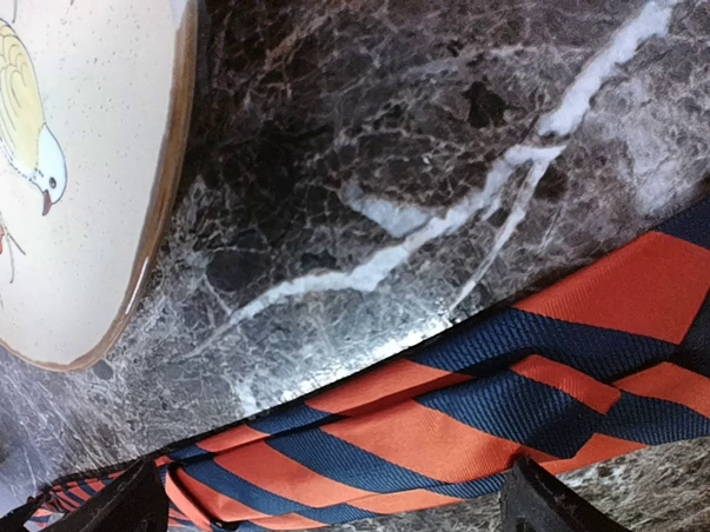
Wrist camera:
lateral offset of the fabric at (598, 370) from the gripper fingers? Answer in a sentence.
Answer: Relative to the jaws, the side-to-side position of the fabric is 0.062 metres right.
In the eye-in-hand camera, how far vertically is the fabric from the gripper's approach line? Answer in a sentence.
Answer: In the wrist camera image, the vertical offset of the fabric from the gripper's pointing line is 0.034 metres up.
